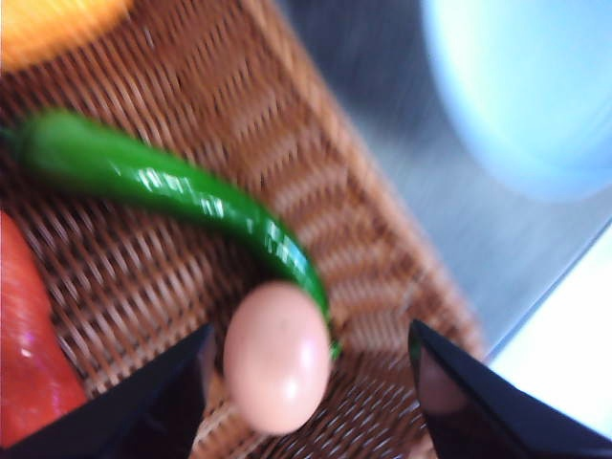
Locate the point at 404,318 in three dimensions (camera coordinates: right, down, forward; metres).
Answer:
(0.041, 0.043, 0.208)

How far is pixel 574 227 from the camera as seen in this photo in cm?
33.1

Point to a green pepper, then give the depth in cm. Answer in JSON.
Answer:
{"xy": [183, 191], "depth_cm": 17.4}

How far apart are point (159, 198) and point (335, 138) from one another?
7.7 centimetres

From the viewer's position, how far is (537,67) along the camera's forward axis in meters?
0.347

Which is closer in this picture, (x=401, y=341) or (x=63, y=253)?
(x=63, y=253)

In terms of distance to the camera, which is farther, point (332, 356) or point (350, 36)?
point (350, 36)

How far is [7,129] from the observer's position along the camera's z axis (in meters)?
0.159

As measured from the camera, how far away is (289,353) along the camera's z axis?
0.167 m

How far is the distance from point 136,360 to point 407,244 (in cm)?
12.6

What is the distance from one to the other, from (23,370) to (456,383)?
13.7cm

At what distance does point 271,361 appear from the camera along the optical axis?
16.5 cm

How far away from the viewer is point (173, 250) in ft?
0.650

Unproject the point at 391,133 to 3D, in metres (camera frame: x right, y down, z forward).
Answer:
(0.047, -0.061, 0.277)

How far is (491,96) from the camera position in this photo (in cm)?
32.1

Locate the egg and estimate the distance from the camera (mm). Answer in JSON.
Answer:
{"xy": [278, 357], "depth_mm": 166}

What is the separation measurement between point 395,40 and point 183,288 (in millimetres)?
212

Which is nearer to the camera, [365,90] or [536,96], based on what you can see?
[365,90]

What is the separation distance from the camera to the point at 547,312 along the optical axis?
1.027 feet
